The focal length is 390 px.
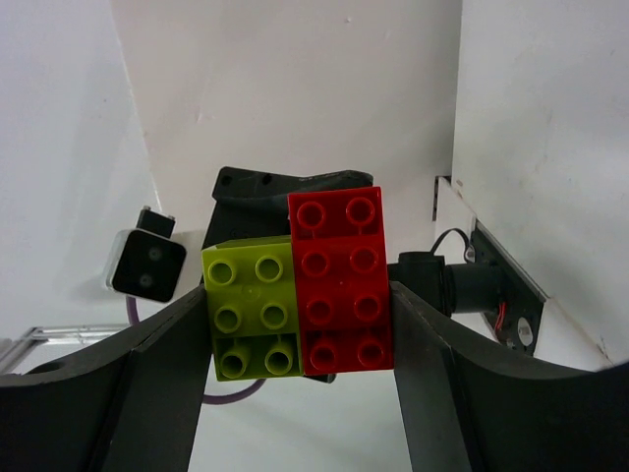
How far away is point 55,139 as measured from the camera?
2.403 ft

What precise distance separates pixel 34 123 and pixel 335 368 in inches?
32.92

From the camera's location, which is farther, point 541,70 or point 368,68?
point 368,68

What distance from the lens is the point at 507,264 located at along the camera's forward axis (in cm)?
44.6

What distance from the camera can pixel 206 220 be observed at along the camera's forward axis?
76.1cm

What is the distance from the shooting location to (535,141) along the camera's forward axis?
1.241 ft

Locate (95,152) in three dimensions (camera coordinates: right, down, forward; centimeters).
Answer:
(-42.6, -16.6, 74.3)

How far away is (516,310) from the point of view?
0.425 metres

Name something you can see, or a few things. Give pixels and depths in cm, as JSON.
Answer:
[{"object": "lime brick", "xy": [251, 310], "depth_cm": 13.3}, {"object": "longer red brick", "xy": [339, 285], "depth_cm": 13.2}]

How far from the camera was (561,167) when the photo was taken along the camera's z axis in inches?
13.20

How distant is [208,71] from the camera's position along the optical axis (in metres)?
0.655

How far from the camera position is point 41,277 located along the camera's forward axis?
0.857 metres

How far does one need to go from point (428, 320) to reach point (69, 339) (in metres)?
0.987

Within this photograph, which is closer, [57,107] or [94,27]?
[94,27]

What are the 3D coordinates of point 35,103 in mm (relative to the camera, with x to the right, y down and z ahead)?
(-516, -249, 706)

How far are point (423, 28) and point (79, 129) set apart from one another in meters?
0.646

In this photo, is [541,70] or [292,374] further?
[541,70]

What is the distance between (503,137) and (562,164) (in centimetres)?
12.5
